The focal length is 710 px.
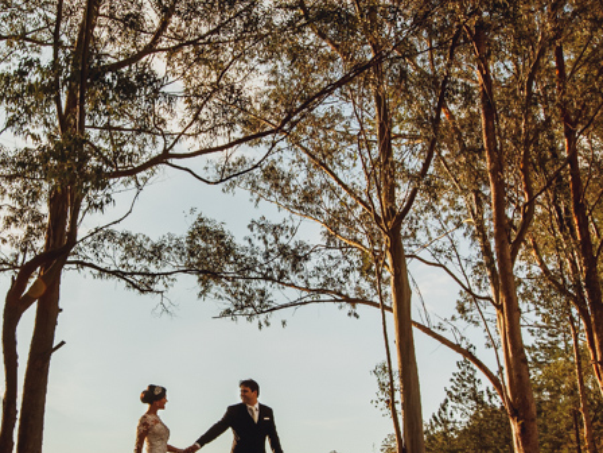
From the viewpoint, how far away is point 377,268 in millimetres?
13681

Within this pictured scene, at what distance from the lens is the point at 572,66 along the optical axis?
55.7 feet

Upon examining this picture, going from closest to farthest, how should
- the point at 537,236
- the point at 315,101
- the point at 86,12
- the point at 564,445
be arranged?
the point at 86,12 < the point at 315,101 < the point at 537,236 < the point at 564,445

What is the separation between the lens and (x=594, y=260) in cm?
1497

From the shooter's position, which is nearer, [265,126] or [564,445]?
[265,126]

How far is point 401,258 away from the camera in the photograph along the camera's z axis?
1341 centimetres

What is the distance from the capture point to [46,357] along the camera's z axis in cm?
1137

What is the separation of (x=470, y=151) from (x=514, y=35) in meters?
2.64

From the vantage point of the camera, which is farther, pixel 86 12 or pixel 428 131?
pixel 428 131

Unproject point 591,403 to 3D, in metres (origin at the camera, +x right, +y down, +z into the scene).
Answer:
(11.56, 7.29, 30.20)

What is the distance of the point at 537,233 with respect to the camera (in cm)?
2012

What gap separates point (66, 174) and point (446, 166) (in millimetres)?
9331

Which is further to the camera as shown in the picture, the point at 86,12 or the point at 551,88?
the point at 551,88

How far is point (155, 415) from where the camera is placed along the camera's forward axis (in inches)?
345

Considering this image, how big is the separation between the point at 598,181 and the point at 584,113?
2.25 meters

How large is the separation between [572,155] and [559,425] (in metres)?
22.1

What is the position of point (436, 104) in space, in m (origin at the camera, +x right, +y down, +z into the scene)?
(2.37, -2.16, 13.68)

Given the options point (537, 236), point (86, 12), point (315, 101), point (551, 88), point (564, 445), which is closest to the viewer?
point (86, 12)

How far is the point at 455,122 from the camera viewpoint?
16388mm

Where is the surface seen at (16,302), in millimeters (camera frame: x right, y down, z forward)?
(-4594, 1217, 10842)

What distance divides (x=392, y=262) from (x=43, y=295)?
20.5 ft

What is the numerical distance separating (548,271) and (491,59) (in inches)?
187

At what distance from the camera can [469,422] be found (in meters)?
36.3
